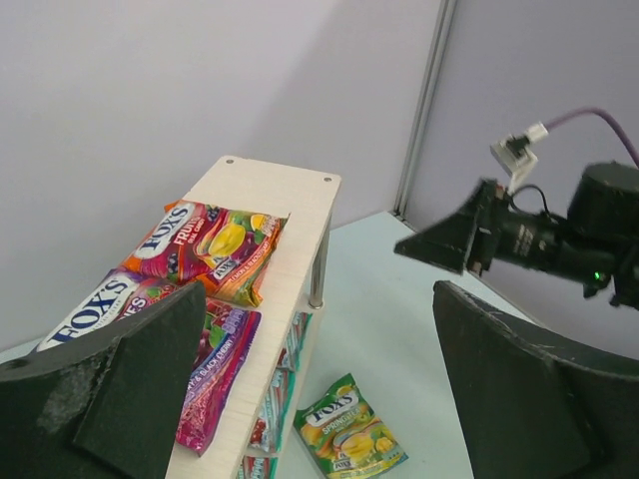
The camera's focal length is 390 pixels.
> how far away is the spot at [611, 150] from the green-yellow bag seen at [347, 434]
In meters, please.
about 0.689 meters
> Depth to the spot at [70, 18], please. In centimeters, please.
about 50.4 centimeters
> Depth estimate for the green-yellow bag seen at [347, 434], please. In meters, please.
about 0.618 meters
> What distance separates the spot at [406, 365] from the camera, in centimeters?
about 75.7 centimeters
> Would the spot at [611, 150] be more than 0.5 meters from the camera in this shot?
yes
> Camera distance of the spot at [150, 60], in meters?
about 0.586 meters
